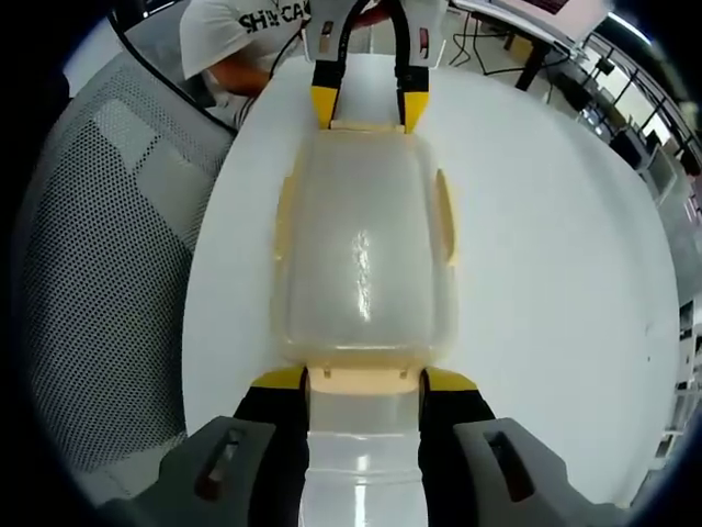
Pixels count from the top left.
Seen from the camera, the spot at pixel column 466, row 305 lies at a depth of 5.5 inches.
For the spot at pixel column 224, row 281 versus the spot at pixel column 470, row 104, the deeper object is the spot at pixel column 470, row 104.
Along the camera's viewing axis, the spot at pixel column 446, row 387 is 3.3 inches out.
